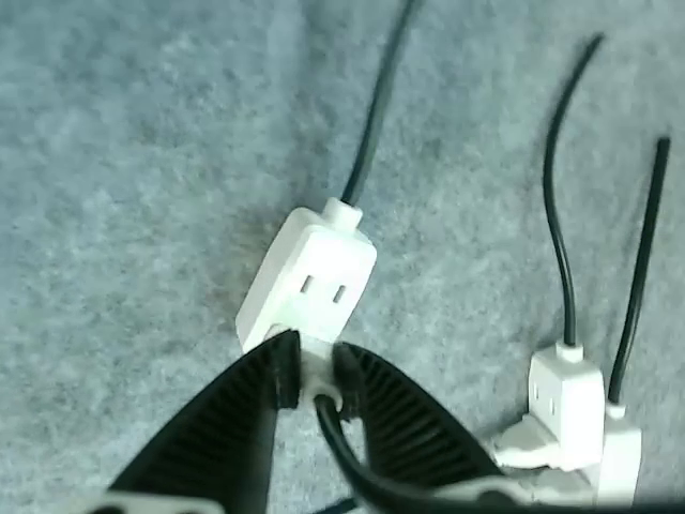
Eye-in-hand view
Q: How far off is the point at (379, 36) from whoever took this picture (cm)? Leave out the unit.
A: 13.5
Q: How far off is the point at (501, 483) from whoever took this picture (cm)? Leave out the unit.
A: 8.0
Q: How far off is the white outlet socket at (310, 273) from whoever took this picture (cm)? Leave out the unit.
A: 13.5
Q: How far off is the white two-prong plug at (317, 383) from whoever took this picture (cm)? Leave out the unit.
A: 11.7
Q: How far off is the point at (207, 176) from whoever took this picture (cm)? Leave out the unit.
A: 13.5
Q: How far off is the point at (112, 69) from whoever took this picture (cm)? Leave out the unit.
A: 12.0
